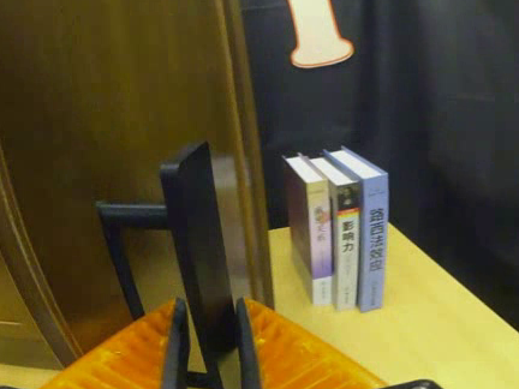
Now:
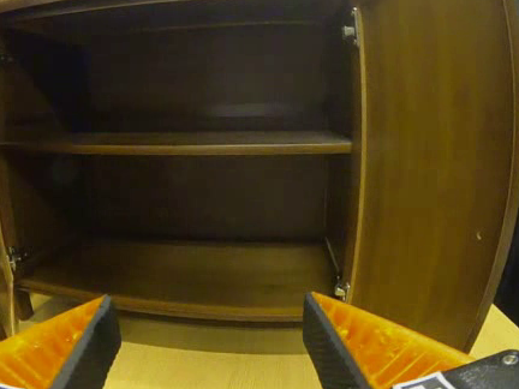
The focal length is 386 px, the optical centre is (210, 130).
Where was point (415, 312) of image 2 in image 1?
hidden
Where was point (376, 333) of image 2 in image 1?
on the gripper
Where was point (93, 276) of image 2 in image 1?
out of view
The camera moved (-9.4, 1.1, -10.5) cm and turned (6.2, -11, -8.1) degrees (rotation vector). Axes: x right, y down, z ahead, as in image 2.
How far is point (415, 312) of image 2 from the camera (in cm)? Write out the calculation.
Match in image 1: hidden, so can't triangulate
Estimated depth ≈ 26.8 cm
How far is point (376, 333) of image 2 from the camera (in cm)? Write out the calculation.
Match in image 1: it moves with the camera, so can't triangulate
Estimated depth ≈ 10.2 cm
